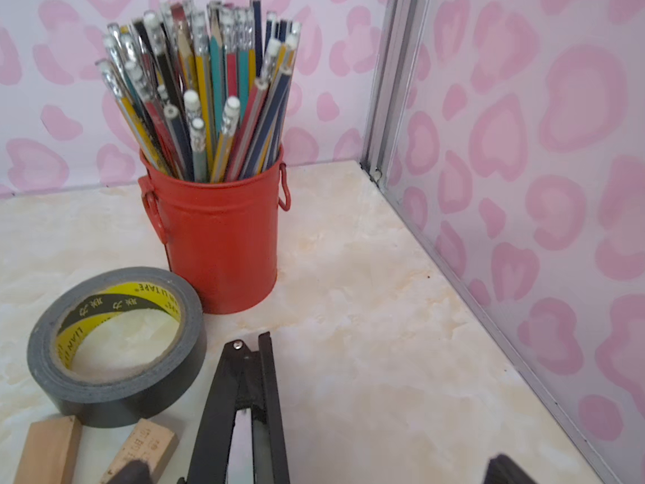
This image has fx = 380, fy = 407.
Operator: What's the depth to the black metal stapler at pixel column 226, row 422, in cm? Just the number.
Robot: 21.7
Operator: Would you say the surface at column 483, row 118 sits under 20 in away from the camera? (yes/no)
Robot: Yes.
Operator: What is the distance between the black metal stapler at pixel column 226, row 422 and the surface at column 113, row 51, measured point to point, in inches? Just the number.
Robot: 8.5
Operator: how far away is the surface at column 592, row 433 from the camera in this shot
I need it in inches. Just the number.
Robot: 12.3
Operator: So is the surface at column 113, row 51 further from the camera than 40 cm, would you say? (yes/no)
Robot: No.
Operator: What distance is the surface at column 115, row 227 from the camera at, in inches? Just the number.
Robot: 14.5
